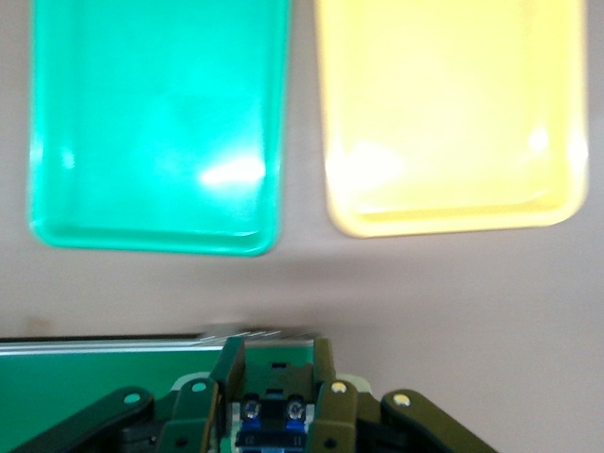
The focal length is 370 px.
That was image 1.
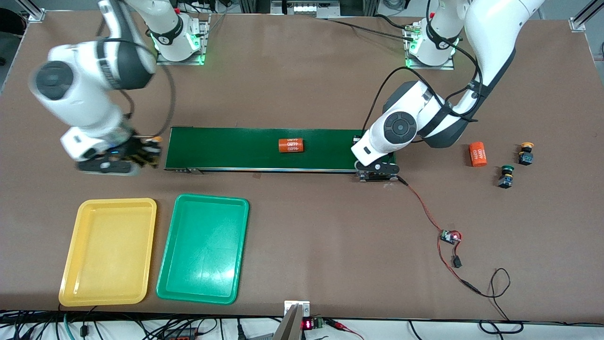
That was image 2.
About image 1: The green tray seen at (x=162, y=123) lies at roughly thirty-nine centimetres from the camera.
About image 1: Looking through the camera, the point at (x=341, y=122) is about thirty-nine centimetres away.
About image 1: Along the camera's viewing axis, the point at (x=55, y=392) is thirty-three centimetres out.
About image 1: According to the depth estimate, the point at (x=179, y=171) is forty centimetres from the camera.
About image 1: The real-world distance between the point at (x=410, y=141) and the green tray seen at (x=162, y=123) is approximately twenty-seven centimetres.
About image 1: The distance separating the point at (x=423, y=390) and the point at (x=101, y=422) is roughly thirty-nine centimetres.
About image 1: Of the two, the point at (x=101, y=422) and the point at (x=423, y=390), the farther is the point at (x=423, y=390).
